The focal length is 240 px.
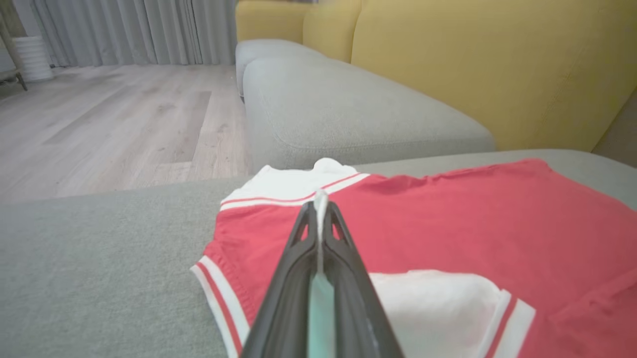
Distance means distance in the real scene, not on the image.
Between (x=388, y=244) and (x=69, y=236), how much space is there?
0.259 m

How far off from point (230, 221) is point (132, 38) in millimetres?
3647

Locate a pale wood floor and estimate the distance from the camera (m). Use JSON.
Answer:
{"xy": [99, 125], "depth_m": 1.300}

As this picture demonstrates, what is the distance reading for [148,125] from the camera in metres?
1.320

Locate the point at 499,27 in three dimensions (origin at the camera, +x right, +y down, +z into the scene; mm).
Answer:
(458, -415, 595)

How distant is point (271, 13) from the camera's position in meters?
2.165

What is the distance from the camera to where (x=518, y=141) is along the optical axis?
1.950 ft

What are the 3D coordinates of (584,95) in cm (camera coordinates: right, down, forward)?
(58.6, -21.0, 50.5)

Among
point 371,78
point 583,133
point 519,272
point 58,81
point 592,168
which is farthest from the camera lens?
point 58,81

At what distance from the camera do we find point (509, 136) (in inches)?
23.89

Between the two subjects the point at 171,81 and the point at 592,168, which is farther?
the point at 171,81

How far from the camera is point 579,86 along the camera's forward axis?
49.4 centimetres

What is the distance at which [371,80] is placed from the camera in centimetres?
82.3

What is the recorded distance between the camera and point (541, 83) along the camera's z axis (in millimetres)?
529

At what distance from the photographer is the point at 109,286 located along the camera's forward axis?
15.3cm

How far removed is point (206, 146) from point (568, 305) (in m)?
1.242

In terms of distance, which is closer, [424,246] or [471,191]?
[424,246]

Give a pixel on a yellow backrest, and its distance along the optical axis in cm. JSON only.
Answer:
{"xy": [473, 75], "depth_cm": 67.9}

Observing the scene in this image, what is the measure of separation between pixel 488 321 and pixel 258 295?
0.412ft
